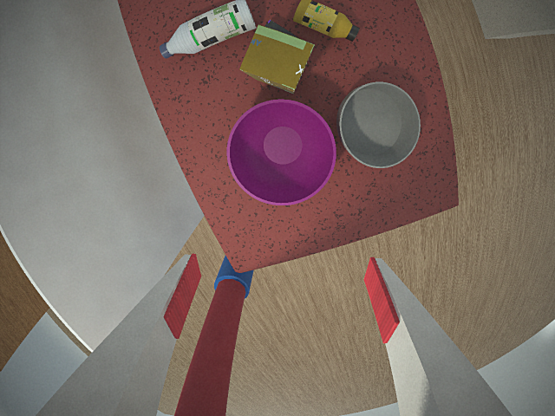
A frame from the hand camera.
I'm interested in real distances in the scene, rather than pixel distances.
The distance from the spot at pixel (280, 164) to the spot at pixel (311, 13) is 0.278 metres.
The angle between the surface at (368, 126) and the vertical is 90 deg.
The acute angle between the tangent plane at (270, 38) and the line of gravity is 90 deg.
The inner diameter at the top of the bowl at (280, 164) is 0.160 metres.
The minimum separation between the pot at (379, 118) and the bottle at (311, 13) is 0.080 metres.
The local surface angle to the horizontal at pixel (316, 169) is 60 deg.
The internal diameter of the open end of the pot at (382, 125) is 0.139 metres.
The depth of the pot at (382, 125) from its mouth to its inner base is 0.061 metres.
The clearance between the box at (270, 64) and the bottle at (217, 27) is 0.040 metres.
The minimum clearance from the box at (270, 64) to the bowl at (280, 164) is 0.013 metres.
